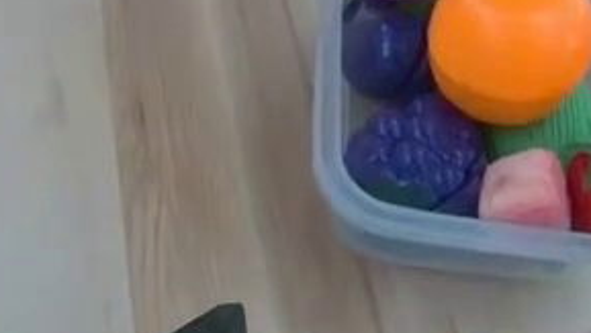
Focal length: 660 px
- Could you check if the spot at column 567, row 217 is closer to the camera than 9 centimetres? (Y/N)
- N
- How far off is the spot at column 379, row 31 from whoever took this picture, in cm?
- It's about 23.4 centimetres away.
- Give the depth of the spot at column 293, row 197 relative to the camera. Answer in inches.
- Approximately 9.6 inches.
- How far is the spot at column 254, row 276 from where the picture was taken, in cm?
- 22.3 centimetres.
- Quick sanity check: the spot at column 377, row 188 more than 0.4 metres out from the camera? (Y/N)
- N
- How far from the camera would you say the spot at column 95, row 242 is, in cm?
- Its depth is about 22.1 centimetres.
